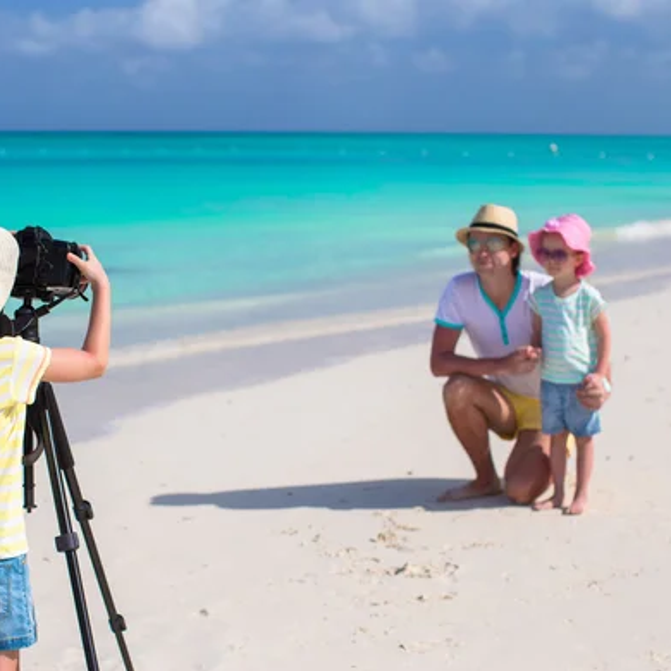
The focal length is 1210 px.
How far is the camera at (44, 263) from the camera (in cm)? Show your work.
Edge pixels: (44, 228), (44, 301)
Physical span ≈ 14.1 cm
Span in pixels = 301 - 228 = 73 px
Depth = focal length · physical span / span in pixels = 1210 · 14.1 / 73 = 233.7 cm
